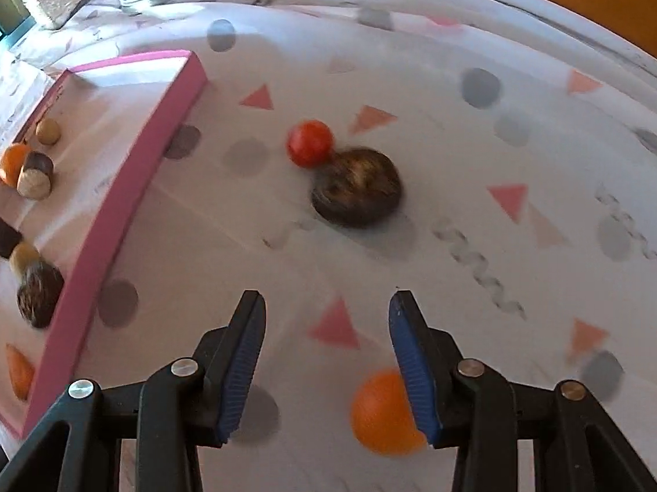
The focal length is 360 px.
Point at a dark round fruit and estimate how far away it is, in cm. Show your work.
Location: (358, 190)
Endpoints: (311, 200), (399, 176)
Size in the image = √((399 - 311)² + (200 - 176)²) = 91 px
Actual size ≈ 4.8 cm
Depth = focal length · actual size / size in the image = 360 · 4.8 / 91 = 19.0 cm
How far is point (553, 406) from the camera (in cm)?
6.2
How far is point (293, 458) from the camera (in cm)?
13.7
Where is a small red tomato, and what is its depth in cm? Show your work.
Location: (309, 143)
Endpoints: (286, 144), (333, 144)
Size in the image = 333 - 286 = 47 px
Actual size ≈ 2.7 cm
Depth = focal length · actual size / size in the image = 360 · 2.7 / 47 = 20.7 cm
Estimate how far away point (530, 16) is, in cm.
24.6
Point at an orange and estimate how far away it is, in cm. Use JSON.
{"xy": [380, 413], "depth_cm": 12.2}
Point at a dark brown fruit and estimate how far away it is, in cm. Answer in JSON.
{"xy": [42, 285], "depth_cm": 16.5}
